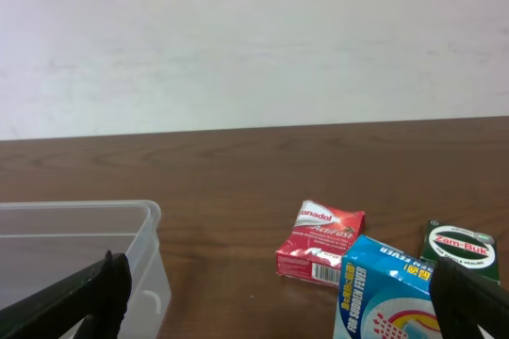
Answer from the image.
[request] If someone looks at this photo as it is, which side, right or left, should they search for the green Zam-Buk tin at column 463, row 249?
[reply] right
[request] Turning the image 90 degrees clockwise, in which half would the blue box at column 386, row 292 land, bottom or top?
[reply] bottom
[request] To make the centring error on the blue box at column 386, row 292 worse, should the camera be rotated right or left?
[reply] left
